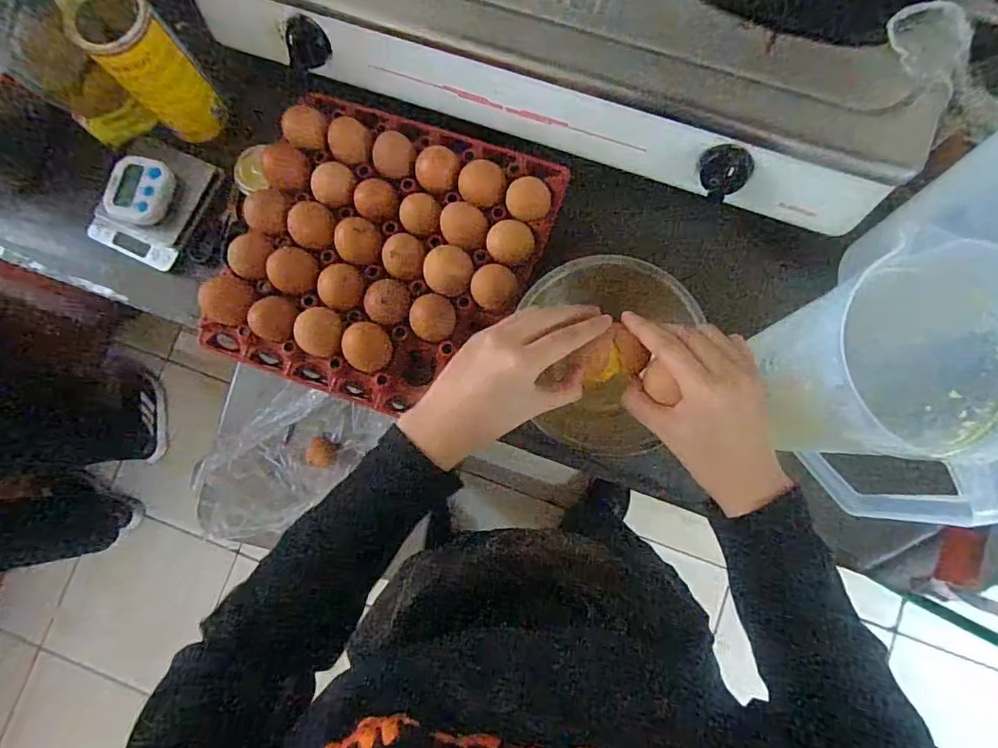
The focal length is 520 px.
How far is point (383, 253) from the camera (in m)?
0.475
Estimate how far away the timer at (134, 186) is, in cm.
53.7
